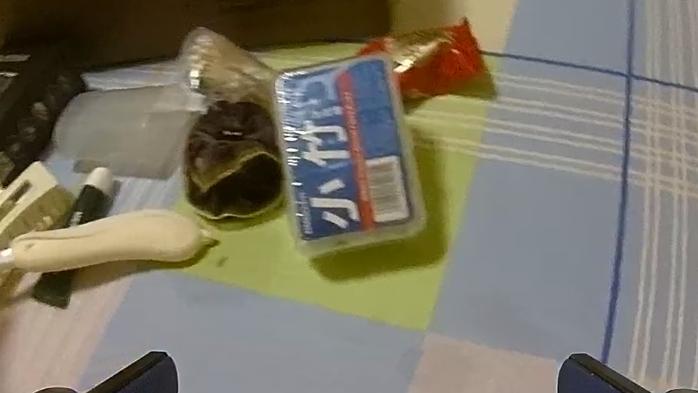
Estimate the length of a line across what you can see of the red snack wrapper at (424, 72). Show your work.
Actual span ≈ 3.7 cm
Edge pixels: (416, 31), (430, 96)
Span in pixels = √((430 − 416)² + (96 − 31)²) = 66 px
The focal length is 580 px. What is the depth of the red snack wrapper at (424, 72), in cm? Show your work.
Depth = focal length × actual span / span in pixels = 580 × 3.7 / 66 = 32.5 cm
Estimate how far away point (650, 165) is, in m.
0.270
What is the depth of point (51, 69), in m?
0.335
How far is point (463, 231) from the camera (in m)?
0.265
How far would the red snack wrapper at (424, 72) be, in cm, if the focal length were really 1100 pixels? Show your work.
Depth = focal length × actual span / span in pixels = 1100 × 3.7 / 66 = 61.7 cm
